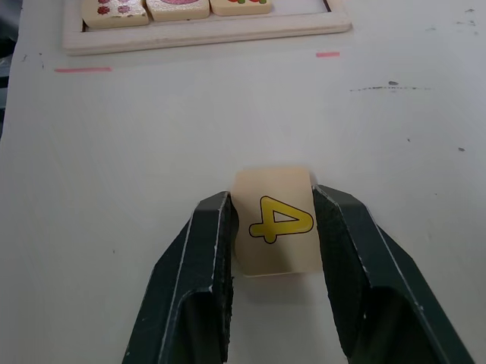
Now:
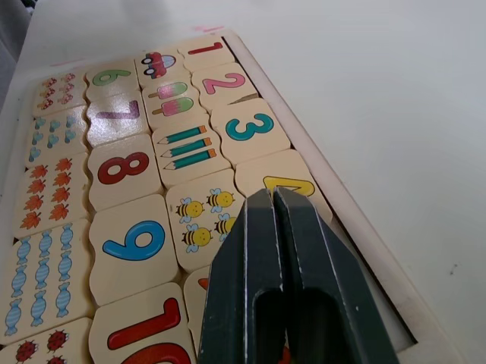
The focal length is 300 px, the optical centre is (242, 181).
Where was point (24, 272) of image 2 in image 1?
out of view
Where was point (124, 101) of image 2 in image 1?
out of view
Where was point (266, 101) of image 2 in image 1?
out of view
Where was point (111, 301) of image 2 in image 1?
out of view
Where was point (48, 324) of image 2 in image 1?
out of view
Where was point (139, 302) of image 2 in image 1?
out of view
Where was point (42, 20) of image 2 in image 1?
out of view
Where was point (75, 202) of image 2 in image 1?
out of view
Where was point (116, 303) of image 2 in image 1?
out of view
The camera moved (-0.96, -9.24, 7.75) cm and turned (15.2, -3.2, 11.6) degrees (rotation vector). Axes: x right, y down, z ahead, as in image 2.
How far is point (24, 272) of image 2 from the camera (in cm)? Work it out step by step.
Same point in image 1: out of view, so can't triangulate
Estimated depth ≈ 9.9 cm
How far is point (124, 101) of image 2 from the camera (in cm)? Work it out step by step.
Same point in image 1: out of view, so can't triangulate
Estimated depth ≈ 15.3 cm
